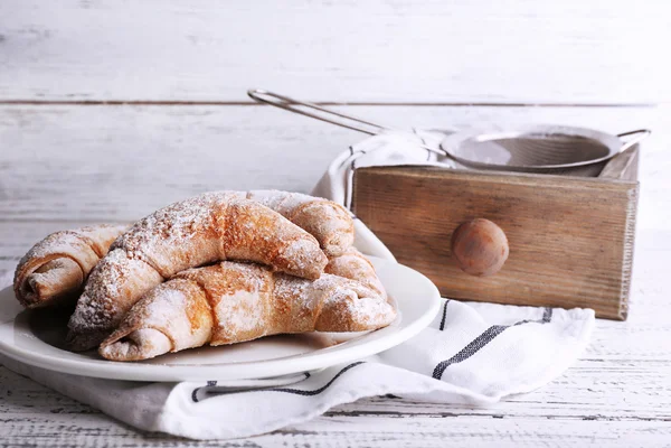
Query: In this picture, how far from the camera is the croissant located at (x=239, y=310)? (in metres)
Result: 0.609 metres
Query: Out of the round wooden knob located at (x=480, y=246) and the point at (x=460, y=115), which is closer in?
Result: the round wooden knob located at (x=480, y=246)
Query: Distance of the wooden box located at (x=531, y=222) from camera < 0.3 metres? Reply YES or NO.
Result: NO
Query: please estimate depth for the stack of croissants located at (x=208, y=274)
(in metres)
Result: 0.614 metres
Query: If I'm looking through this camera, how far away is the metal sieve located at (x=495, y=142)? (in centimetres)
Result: 83.6 centimetres
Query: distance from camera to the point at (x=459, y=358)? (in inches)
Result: 25.2 inches
